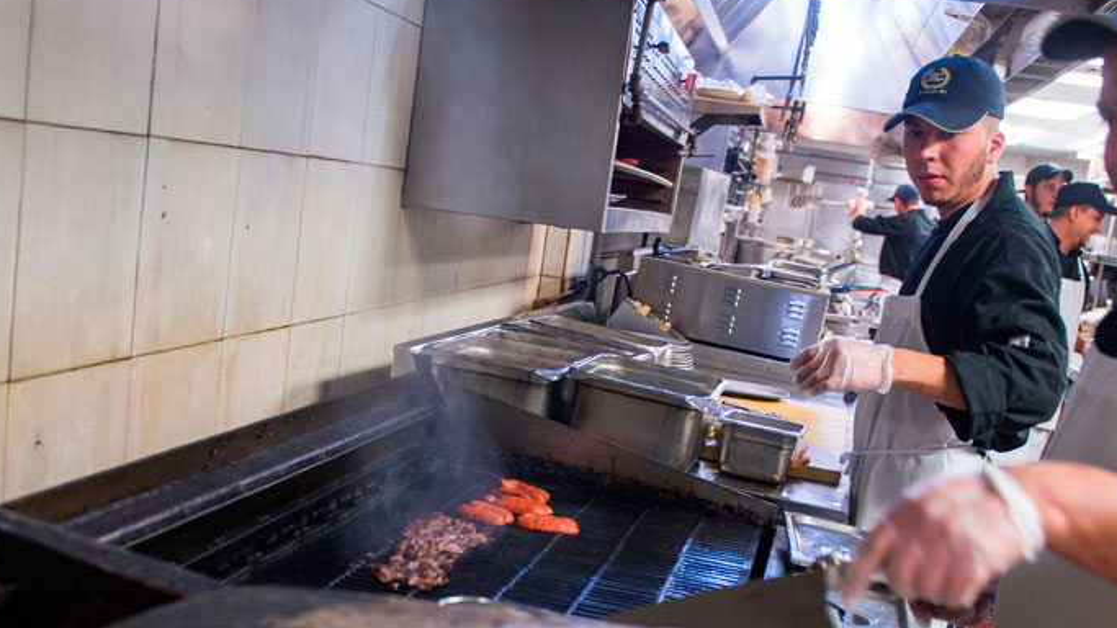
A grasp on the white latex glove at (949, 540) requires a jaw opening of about 0.3ft.
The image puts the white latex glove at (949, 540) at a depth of 3.1ft.
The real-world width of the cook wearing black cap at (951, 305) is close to 1.5ft.
